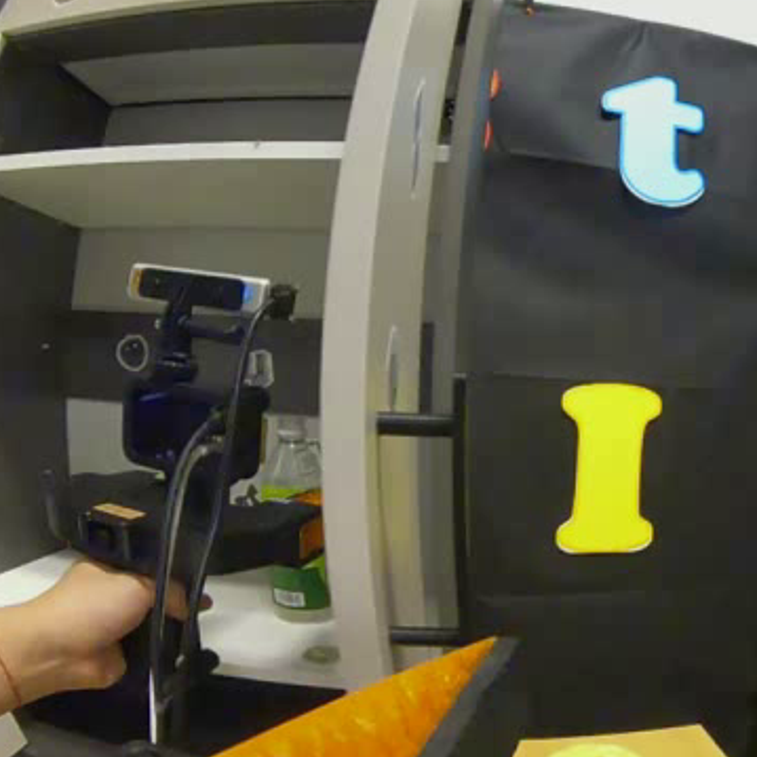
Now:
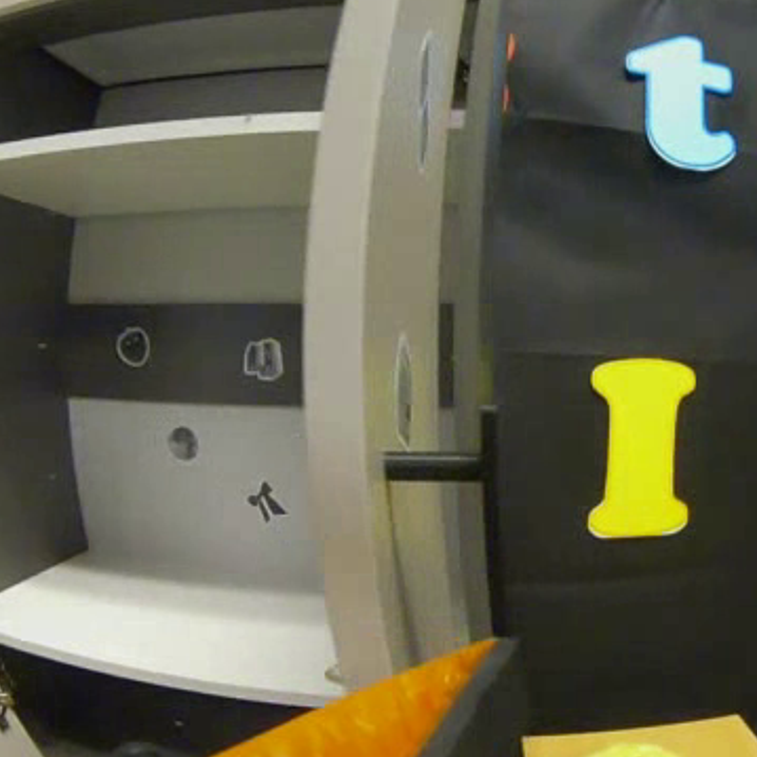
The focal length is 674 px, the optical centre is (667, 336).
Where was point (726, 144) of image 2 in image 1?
[695, 181]
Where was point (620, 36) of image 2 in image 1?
[598, 76]
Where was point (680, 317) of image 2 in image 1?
[648, 344]
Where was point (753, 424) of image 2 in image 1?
[717, 447]
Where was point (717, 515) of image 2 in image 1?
[681, 533]
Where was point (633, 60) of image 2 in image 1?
[609, 99]
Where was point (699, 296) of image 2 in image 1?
[666, 325]
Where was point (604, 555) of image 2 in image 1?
[569, 569]
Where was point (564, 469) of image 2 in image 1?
[533, 486]
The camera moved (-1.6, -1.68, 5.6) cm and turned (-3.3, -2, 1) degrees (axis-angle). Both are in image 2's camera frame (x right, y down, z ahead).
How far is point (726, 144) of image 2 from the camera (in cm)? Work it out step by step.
Same point in image 1: (695, 181)
Lens distortion: too large to triangulate
Depth ≈ 117.7 cm
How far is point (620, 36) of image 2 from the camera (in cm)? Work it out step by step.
Same point in image 1: (598, 76)
Lens distortion: too large to triangulate
Depth ≈ 114.2 cm
